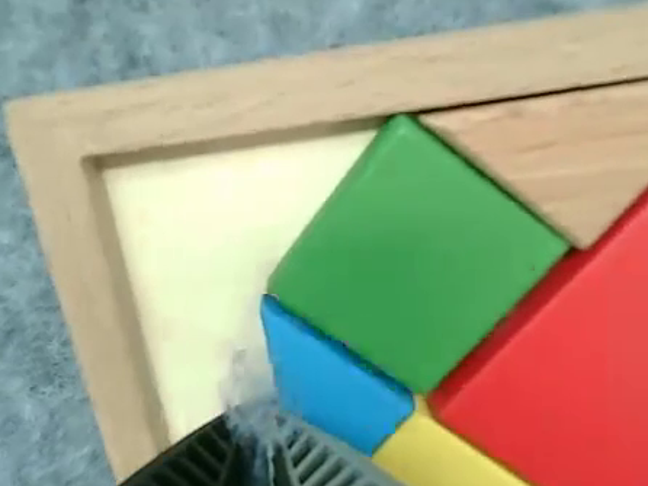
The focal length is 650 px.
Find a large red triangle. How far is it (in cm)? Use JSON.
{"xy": [608, 363], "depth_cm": 11.2}
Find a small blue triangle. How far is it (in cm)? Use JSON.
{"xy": [326, 381], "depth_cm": 11.3}
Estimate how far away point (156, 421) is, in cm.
12.5
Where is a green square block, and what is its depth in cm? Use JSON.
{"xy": [419, 252], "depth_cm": 10.4}
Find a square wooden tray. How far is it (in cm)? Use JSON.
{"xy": [57, 229], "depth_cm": 10.6}
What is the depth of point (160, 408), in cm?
12.5
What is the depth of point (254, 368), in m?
0.114
